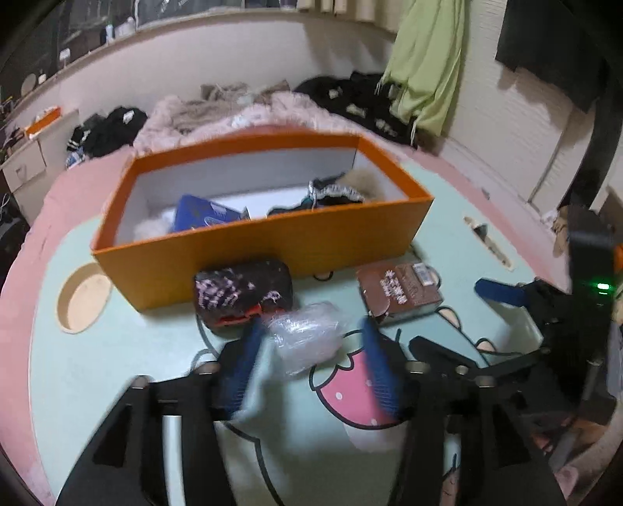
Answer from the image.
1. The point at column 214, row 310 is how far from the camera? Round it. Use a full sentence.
The camera is separated from the point at column 214, row 310 by 12 cm.
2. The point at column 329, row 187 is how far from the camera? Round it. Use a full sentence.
The camera is separated from the point at column 329, row 187 by 15 cm.
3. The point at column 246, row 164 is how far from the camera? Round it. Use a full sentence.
The camera is separated from the point at column 246, row 164 by 21 cm.
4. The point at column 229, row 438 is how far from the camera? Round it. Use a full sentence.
The camera is separated from the point at column 229, row 438 by 11 cm.
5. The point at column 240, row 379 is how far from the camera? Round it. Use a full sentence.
The camera is separated from the point at column 240, row 379 by 7 cm.
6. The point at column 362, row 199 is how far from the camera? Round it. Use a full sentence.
The camera is separated from the point at column 362, row 199 by 15 cm.
